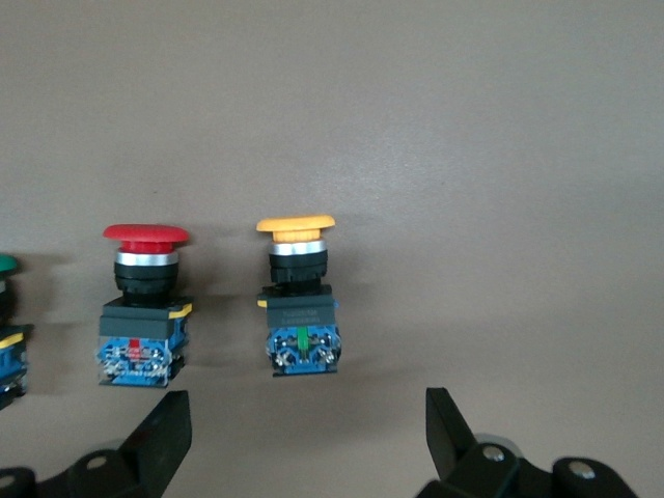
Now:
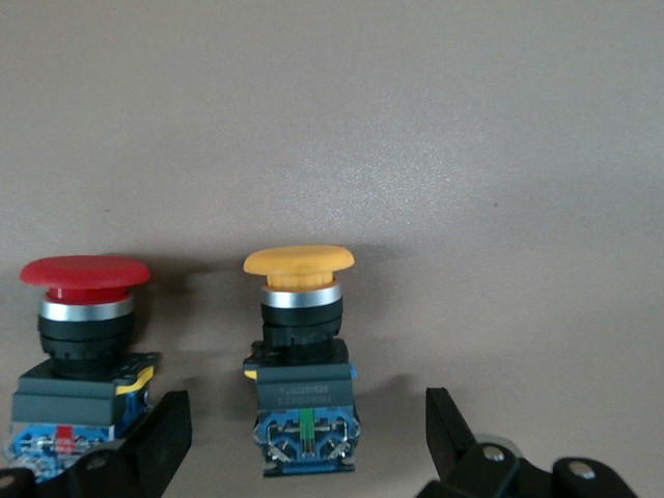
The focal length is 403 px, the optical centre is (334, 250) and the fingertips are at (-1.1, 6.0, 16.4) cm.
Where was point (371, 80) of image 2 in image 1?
[348, 92]
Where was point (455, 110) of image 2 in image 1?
[412, 113]
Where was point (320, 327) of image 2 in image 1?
[310, 268]
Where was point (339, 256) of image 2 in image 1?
[324, 218]
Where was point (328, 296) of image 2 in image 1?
[316, 247]
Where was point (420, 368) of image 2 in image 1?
[389, 307]
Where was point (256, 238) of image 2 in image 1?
[264, 210]
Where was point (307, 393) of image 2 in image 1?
[302, 315]
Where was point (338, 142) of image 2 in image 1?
[324, 139]
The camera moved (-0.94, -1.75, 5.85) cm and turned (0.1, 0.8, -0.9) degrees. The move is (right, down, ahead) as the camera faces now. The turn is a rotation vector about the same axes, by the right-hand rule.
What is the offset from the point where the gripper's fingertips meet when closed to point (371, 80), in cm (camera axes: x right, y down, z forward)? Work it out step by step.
Match in image 1: (348, 92)
Lens distortion: small
Corrected for the turn = (348, 92) rotated by (-0.1, -0.8, 0.9) degrees = (345, 93)
Parallax in x = 345 - 371 = -26 px
Pixels from centre = 345 - 334 = 11 px
Depth = (focal length * move right - pixels from centre * move ahead) / parallax = (403 * (-0.94) - 11 * 5.85) / (-26) = (-378.82 - 64.35) / (-26) = -443.17 / (-26) = 17.0 cm
Right of the camera = (x - centre x) * depth / focal length = (371 - 334) * 17.0 / 403 = 1.6 cm
Down from the camera = (y - centre y) * depth / focal length = (80 - 250) * 17.0 / 403 = -7.2 cm
Offset = (right, down, depth) - fingertips = (1.6, -7.2, 17.0) - (-1.1, 6.0, 16.4) = (2.7, -13.2, 0.6) cm
Between the fingers? no
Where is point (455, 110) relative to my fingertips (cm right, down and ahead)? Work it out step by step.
Match in image 1: (412, 113)
Lens distortion: small
Corrected for the turn = (412, 113) rotated by (-0.1, -0.8, 0.9) degrees = (408, 115)
Parallax in x = 408 - 455 = -47 px
Pixels from centre = 408 - 334 = 74 px
Depth = (focal length * move right - pixels from centre * move ahead) / parallax = (403 * (-0.94) - 74 * 5.85) / (-47) = (-378.82 - 432.9) / (-47) = -811.72 / (-47) = 17.3 cm
Right of the camera = (x - centre x) * depth / focal length = (455 - 334) * 17.3 / 403 = 5.2 cm
Down from the camera = (y - centre y) * depth / focal length = (110 - 250) * 17.3 / 403 = -6.0 cm
Offset = (right, down, depth) - fingertips = (5.2, -6.0, 17.3) - (-1.1, 6.0, 16.4) = (6.3, -12.0, 0.9) cm
Between the fingers? no
